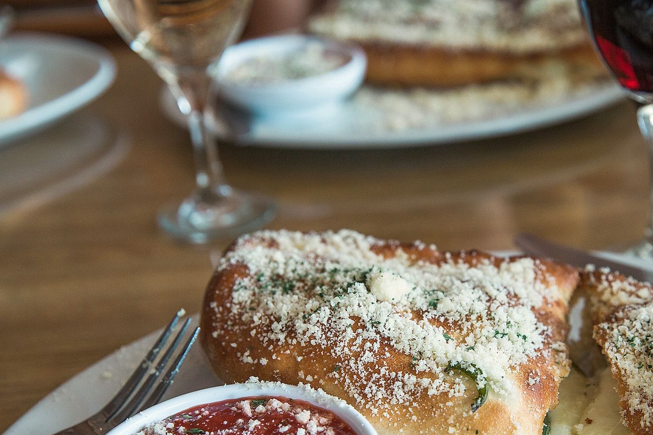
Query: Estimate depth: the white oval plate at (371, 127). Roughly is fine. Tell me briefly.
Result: Looks like 666 millimetres.
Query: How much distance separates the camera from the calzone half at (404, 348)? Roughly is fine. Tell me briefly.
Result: Estimated at 389 millimetres.
